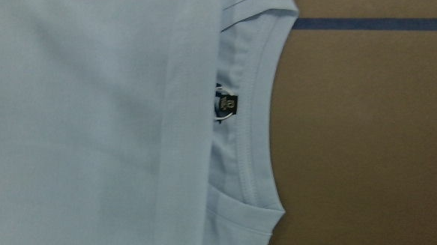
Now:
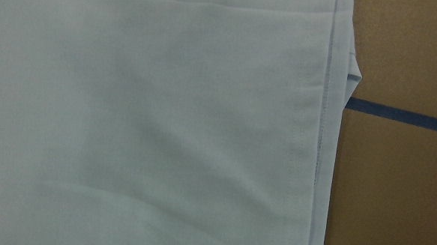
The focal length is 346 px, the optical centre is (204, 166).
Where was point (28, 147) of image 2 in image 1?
[11, 131]
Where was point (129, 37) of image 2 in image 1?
[85, 16]
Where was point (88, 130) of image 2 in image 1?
[59, 105]
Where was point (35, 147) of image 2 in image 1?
[16, 129]
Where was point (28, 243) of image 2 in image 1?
[20, 216]
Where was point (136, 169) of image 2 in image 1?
[105, 130]
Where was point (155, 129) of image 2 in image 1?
[118, 91]
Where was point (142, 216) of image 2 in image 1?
[116, 172]
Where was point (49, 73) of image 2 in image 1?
[21, 64]
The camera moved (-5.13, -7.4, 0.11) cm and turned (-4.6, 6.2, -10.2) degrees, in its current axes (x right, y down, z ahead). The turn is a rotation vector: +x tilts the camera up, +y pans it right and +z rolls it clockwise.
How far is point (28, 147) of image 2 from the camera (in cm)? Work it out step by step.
Same point in image 1: (11, 131)
Lens distortion: small
Without the rotation = (11, 131) rotated by (4.6, -6.2, 10.2) degrees = (-32, 59)
Disparity in y = 59 − 147 = -88 px
Pixels from centre = 59 − 166 = -107 px
Depth = (focal length × move down − pixels from centre × move ahead) / disparity = (346 × (-7.4) − (-107) × 0.11) / (-88) = (-2560.4 − (-11.77)) / (-88) = -2548.63 / (-88) = 29.0 cm
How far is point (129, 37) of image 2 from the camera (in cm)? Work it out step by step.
Same point in image 1: (85, 16)
Lens distortion: small
Without the rotation = (85, 16) rotated by (4.6, -6.2, 10.2) degrees = (69, -49)
Disparity in y = -49 − 37 = -86 px
Pixels from centre = -49 − 166 = -215 px
Depth = (focal length × move down − pixels from centre × move ahead) / disparity = (346 × (-7.4) − (-215) × 0.11) / (-86) = (-2560.4 − (-23.65)) / (-86) = -2536.75 / (-86) = 29.5 cm
